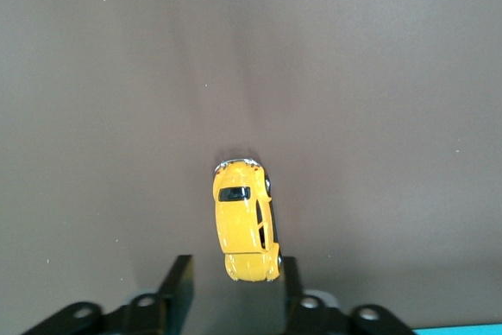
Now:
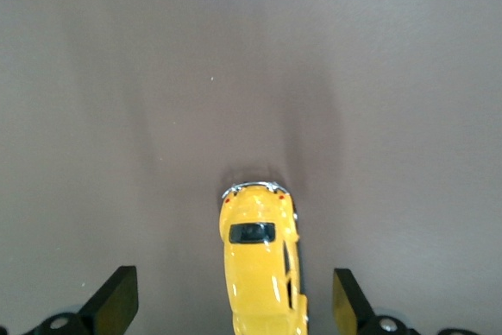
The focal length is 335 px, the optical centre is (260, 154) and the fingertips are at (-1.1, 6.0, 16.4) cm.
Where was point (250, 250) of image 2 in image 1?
[233, 205]
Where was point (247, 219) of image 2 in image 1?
[231, 185]
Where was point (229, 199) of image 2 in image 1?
[220, 172]
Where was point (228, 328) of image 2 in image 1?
[222, 268]
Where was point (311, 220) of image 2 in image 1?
[279, 186]
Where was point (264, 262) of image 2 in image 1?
[243, 214]
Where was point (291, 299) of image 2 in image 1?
[264, 243]
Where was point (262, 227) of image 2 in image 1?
[242, 190]
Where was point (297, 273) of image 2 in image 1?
[269, 224]
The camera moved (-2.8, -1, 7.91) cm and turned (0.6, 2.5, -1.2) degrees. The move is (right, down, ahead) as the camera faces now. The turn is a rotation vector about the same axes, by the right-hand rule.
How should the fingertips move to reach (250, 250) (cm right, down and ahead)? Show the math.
In image 1: (233, 205)
Lens distortion: small
Without the rotation = (233, 205) rotated by (-0.6, -2.5, 1.2) degrees = (217, 208)
Parallax in y = 208 - 250 = -42 px
Pixels from centre = 208 - 154 = 54 px
Depth = (focal length * move down - pixels from centre * move ahead) / parallax = (335 * (-1) - 54 * 7.91) / (-42) = (-335 - 427.14) / (-42) = -762.14 / (-42) = 18.1 cm
Right of the camera = (x - centre x) * depth / focal length = (250 - 260) * 18.1 / 335 = -0.5 cm
Down from the camera = (y - centre y) * depth / focal length = (250 - 154) * 18.1 / 335 = 5.2 cm
Offset = (right, down, depth) - fingertips = (-0.5, 5.2, 18.1) - (-1.1, 6.0, 16.4) = (0.6, -0.8, 1.7) cm
Between the fingers? no
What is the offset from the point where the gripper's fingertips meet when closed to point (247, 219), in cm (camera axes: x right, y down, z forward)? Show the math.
In image 1: (231, 185)
Lens distortion: small
Without the rotation = (231, 185) rotated by (-0.6, -2.5, 1.2) degrees = (215, 188)
Parallax in x = 215 - 247 = -32 px
Pixels from centre = 215 - 260 = -45 px
Depth = (focal length * move right - pixels from centre * move ahead) / parallax = (335 * (-2.8) - (-45) * 7.91) / (-32) = (-938 - (-355.95)) / (-32) = -582.05 / (-32) = 18.2 cm
Right of the camera = (x - centre x) * depth / focal length = (247 - 260) * 18.2 / 335 = -0.7 cm
Down from the camera = (y - centre y) * depth / focal length = (219 - 154) * 18.2 / 335 = 3.5 cm
Offset = (right, down, depth) - fingertips = (-0.7, 3.5, 18.2) - (-1.1, 6.0, 16.4) = (0.4, -2.5, 1.8) cm
Between the fingers? no
